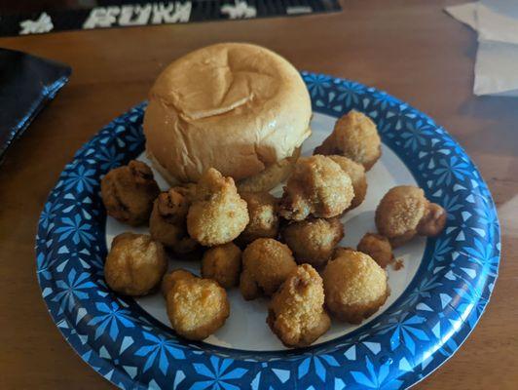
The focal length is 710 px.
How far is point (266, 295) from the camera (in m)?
0.39
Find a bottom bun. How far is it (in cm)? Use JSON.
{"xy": [247, 182], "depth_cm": 43.7}
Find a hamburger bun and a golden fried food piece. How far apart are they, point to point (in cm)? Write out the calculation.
Hamburger bun: pixel (227, 115), depth ~ 42.5 cm
Golden fried food piece: pixel (299, 308), depth ~ 36.3 cm
Difference across the image ~ 11.2 cm
Depth difference = 42.5 - 36.3 = 6.2 cm
Total distance = sqrt(difference across the image**2 + depth difference**2) = sqrt(11.2**2 + 6.2**2) = 12.8 cm
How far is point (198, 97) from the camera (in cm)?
43.7
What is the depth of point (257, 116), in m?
0.42
